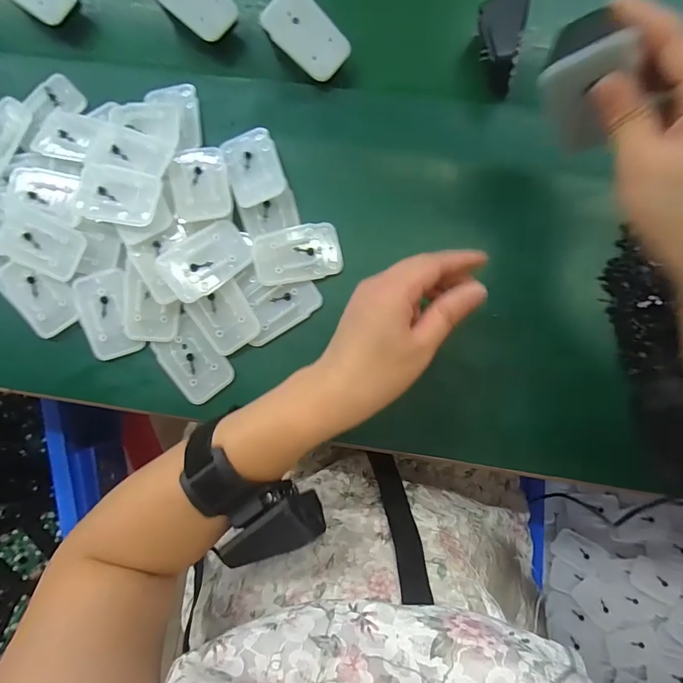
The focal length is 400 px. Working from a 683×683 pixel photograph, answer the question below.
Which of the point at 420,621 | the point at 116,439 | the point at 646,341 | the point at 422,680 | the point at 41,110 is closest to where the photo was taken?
the point at 422,680

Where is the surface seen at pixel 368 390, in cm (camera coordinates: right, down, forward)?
(1.5, 2.8, 22.3)

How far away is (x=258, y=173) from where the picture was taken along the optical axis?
324 mm

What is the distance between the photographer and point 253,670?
0.651 feet

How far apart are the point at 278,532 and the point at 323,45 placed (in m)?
0.366

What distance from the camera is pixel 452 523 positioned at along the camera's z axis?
34.3cm

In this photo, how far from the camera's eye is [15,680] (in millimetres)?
197

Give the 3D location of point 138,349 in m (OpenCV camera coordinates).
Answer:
(-0.166, 0.006, 0.326)

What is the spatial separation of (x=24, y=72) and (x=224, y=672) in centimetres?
46.9

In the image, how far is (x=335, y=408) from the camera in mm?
225

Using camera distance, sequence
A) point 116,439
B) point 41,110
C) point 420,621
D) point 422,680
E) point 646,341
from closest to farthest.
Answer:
point 422,680, point 420,621, point 646,341, point 41,110, point 116,439

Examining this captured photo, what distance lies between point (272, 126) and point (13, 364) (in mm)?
294

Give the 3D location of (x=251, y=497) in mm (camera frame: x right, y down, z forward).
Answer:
(-56, 98, 247)

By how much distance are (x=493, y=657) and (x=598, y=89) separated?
302 mm

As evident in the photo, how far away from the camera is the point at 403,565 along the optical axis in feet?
0.981

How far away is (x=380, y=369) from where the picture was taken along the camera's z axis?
221 mm

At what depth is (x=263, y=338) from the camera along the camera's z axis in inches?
12.71

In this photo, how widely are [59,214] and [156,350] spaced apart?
0.429 feet

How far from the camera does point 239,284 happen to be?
0.319m

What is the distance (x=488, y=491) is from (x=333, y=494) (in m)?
0.178

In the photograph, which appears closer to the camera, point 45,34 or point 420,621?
point 420,621

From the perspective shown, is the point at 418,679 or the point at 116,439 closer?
the point at 418,679

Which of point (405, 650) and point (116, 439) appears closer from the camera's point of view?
point (405, 650)
